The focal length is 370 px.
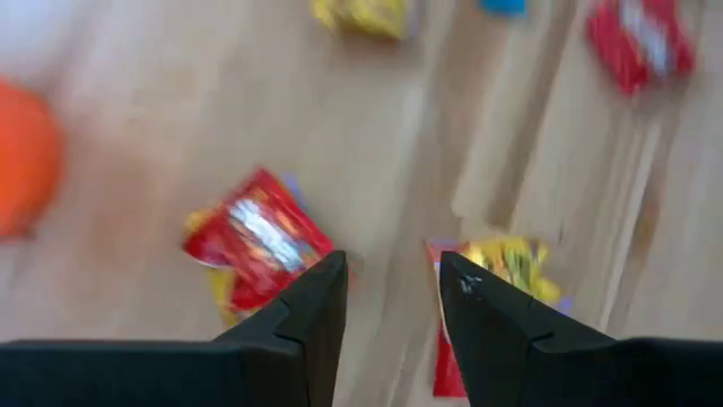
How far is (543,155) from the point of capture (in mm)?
257

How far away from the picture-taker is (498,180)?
0.254 metres

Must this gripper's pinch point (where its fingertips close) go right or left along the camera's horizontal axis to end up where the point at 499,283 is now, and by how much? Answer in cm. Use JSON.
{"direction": "right", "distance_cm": 2.0}

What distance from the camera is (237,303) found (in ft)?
0.665

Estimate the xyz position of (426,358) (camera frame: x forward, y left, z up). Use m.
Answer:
(0.241, -0.041, -0.101)

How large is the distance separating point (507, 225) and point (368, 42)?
159 mm

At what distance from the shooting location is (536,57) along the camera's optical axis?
0.860ft

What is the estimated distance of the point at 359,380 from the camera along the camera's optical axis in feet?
0.777

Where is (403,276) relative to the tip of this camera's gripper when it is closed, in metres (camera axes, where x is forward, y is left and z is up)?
(0.134, -0.016, -0.027)

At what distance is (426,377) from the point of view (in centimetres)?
24.0

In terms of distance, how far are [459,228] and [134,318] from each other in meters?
0.217

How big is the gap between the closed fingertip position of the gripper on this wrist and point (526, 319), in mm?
49

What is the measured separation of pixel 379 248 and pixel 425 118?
0.311 ft

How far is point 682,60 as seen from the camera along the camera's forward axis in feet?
0.855

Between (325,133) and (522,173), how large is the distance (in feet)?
0.457

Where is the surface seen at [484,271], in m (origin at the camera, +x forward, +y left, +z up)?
(0.088, -0.029, -0.016)

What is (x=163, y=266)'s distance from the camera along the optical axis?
0.763 feet

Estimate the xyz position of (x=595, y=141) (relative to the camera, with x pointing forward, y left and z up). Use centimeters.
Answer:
(26.1, -16.7, 4.7)

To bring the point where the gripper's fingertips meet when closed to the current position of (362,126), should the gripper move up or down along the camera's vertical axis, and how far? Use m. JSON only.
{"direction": "up", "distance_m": 0.074}

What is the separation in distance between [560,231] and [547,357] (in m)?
0.229

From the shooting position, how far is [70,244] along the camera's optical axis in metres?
0.229

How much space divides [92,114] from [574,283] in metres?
0.343

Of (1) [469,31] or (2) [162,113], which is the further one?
(1) [469,31]
